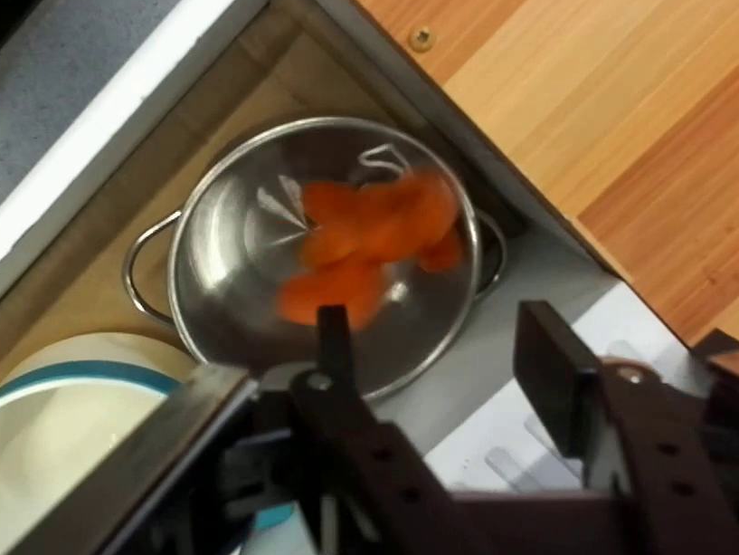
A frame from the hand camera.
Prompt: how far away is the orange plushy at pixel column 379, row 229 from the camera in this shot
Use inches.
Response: 11 in.

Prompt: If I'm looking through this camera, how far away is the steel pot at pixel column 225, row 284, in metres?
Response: Maybe 0.27 m.

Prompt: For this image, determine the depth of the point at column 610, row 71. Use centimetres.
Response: It's roughly 20 cm from the lens.

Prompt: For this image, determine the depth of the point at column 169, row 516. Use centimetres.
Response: It's 9 cm away.

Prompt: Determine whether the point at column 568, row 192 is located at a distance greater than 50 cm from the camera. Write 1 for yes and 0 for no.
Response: 0

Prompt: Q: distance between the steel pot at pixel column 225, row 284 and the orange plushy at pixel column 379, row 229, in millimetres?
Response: I get 68 mm.

